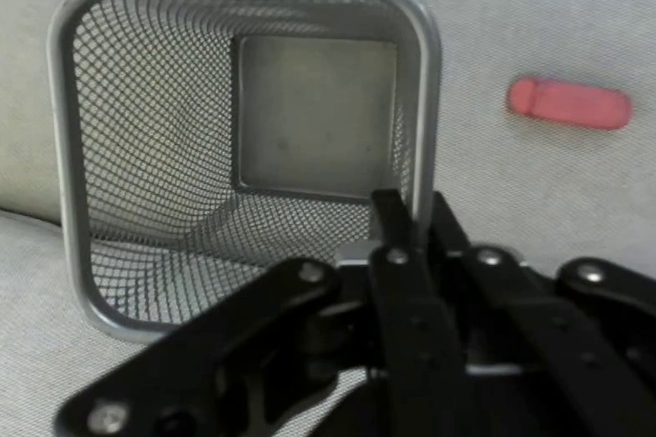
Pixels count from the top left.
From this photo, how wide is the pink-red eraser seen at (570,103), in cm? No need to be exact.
2 cm
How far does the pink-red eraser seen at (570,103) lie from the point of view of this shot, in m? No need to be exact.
0.32 m
